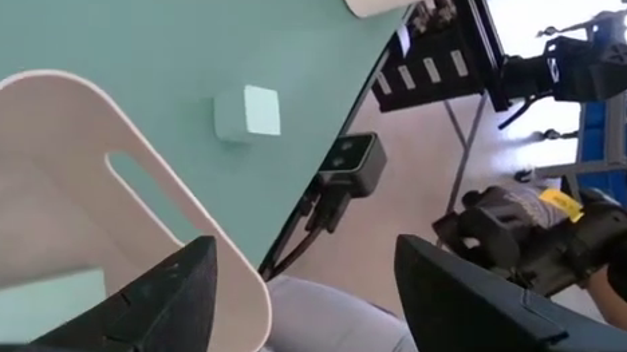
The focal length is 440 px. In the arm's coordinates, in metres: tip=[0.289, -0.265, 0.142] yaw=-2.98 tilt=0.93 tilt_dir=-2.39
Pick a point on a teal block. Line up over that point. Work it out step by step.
Teal block: pixel (23, 307)
Going straight down, the gripper lands at: (58, 248)
Offset right in the image ≈ -0.019 m
Offset up in the image ≈ -0.024 m
Image right, in the arm's axes = (cos(yaw), sin(yaw)) = (cos(-2.98), sin(-2.98)) = (-0.987, -0.161)
Image up, in the arm's axes = (-sin(yaw), cos(yaw)) = (0.161, -0.987)
Move = offset right × image right + offset up × image up = -0.019 × (-0.987, -0.161) + (-0.024) × (0.161, -0.987) = (0.015, 0.027) m
Goal = tip + move = (0.289, -0.265) + (0.015, 0.027) = (0.304, -0.238) m
Distance to move = √(0.015² + 0.027²) = 0.031 m
Lined up before the move (within 0.02 m)? 0.031 ≥ 0.02, so no
